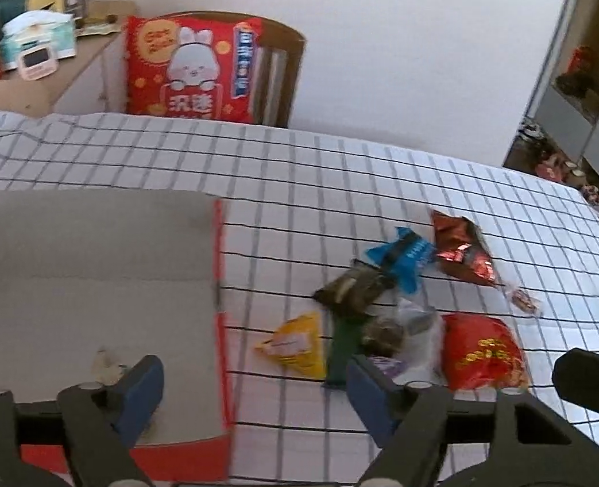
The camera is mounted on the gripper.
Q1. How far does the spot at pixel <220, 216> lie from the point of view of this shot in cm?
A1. 33.4 centimetres.

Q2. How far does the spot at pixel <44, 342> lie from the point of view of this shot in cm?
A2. 32.9 centimetres.

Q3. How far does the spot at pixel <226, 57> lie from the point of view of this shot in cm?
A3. 101.5 centimetres.

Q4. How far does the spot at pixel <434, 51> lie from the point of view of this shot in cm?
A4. 116.1 centimetres.

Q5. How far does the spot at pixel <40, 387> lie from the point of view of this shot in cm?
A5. 29.8 centimetres.

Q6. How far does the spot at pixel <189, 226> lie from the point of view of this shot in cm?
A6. 36.5 centimetres.

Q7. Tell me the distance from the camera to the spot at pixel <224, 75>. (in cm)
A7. 103.4 centimetres.

